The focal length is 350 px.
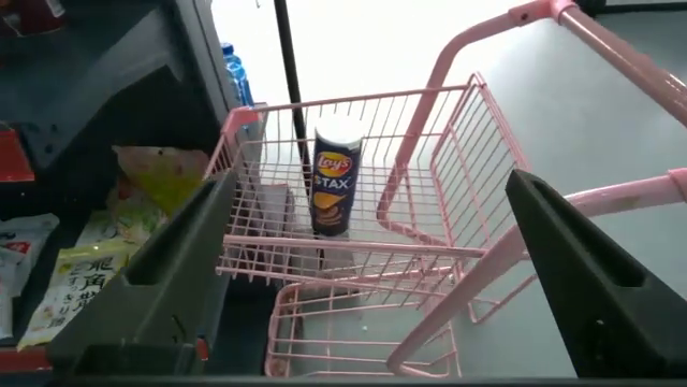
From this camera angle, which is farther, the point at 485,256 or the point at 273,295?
the point at 273,295

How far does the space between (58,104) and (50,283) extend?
485mm

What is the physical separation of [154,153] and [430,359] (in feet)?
2.90

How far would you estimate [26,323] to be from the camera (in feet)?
1.95

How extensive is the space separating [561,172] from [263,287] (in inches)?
55.95

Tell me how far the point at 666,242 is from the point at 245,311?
1.56 m

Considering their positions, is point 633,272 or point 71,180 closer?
point 633,272

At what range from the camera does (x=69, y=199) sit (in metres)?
0.74

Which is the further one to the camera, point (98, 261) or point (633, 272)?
point (98, 261)

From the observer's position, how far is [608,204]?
0.30 m

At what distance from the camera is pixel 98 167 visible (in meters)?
0.68

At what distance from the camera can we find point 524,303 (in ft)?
3.67

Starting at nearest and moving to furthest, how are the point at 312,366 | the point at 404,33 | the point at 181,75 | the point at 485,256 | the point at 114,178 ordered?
the point at 485,256
the point at 181,75
the point at 114,178
the point at 312,366
the point at 404,33

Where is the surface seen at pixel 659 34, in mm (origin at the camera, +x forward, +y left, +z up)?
(2477, -2258, 1119)

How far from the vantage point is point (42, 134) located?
0.28 meters

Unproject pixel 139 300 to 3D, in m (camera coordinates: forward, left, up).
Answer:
(0.073, 0.042, -0.022)

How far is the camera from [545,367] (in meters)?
1.00

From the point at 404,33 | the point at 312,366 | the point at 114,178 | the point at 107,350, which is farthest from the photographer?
the point at 404,33

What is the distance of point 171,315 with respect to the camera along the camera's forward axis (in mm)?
79

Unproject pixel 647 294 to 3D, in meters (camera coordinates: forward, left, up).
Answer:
(0.073, -0.064, -0.021)

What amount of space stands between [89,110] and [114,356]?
1.154ft

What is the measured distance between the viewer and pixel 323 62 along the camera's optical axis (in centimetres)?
242.2

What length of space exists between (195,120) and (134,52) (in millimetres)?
203
